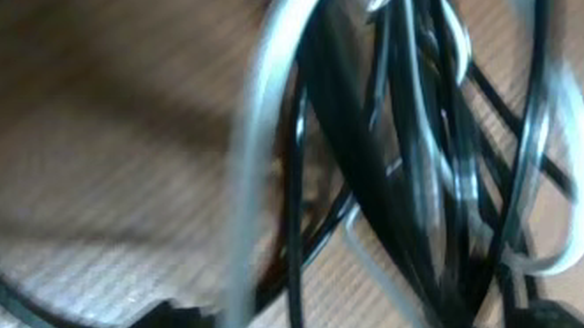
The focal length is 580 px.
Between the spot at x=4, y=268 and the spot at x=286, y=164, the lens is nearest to the spot at x=4, y=268.
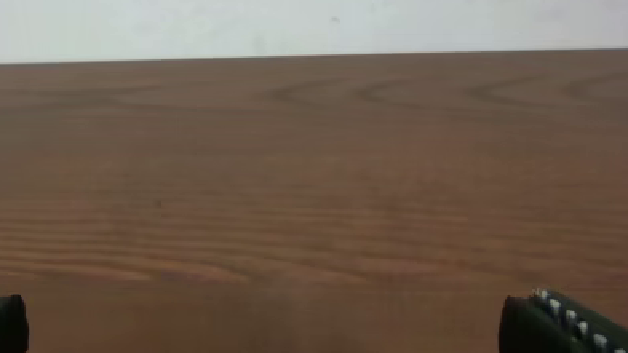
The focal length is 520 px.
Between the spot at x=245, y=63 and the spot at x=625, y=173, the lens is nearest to the spot at x=625, y=173.
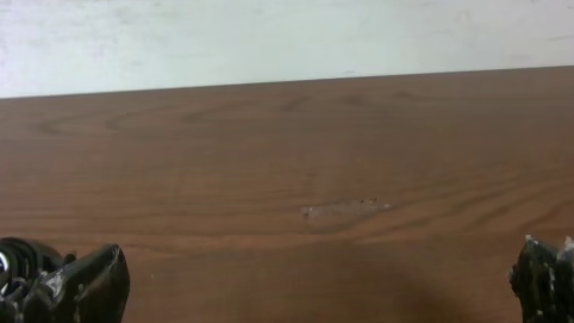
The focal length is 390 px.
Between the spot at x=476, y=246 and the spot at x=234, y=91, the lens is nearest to the spot at x=476, y=246.
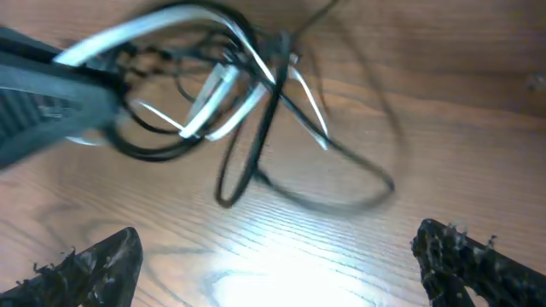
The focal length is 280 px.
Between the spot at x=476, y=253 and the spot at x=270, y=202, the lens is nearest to the spot at x=476, y=253.
